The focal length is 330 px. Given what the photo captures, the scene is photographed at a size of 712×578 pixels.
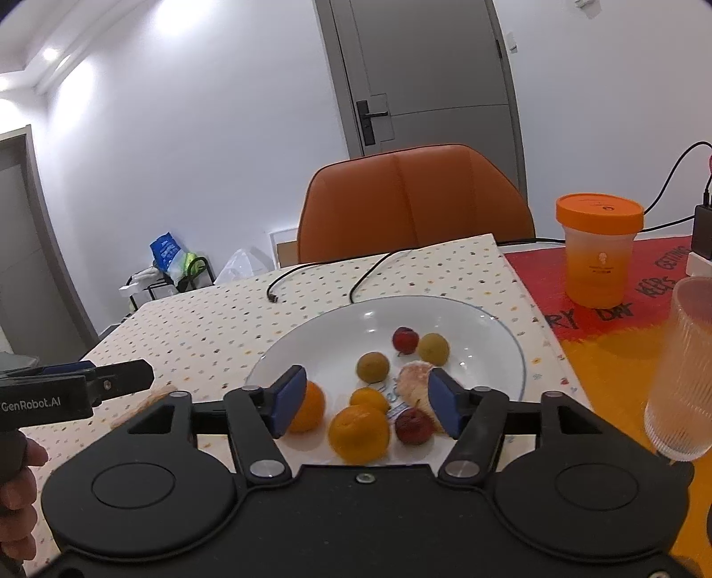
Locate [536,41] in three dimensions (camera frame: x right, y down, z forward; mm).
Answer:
(676, -998, 894)

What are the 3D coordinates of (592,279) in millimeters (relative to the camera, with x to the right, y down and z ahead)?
(230, -14, 279)

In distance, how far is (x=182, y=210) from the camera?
1.751 m

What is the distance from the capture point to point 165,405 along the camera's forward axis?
0.076 metres

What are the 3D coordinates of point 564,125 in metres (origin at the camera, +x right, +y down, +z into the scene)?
(0.740, -0.622, 0.953)

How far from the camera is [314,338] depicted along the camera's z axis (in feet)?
0.979

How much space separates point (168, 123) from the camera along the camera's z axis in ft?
4.961

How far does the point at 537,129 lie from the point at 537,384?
142.0cm

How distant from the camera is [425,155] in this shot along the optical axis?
65.2cm

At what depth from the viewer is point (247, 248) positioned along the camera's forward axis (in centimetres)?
183.0

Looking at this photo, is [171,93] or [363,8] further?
[171,93]

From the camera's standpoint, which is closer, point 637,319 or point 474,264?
point 637,319

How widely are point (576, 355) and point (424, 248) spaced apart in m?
0.305

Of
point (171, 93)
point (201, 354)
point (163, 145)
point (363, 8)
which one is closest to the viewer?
point (201, 354)

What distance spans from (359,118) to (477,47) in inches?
28.33

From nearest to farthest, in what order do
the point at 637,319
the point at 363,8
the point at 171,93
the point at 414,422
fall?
1. the point at 414,422
2. the point at 637,319
3. the point at 363,8
4. the point at 171,93

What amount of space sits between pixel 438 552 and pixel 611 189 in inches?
43.61

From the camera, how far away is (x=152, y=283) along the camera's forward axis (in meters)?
1.803

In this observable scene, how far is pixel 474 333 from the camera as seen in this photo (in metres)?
0.257

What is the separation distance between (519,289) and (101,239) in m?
2.677

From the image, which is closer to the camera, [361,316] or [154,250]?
[361,316]

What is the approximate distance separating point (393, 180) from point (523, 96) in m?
1.134

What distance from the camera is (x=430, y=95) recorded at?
138.4cm
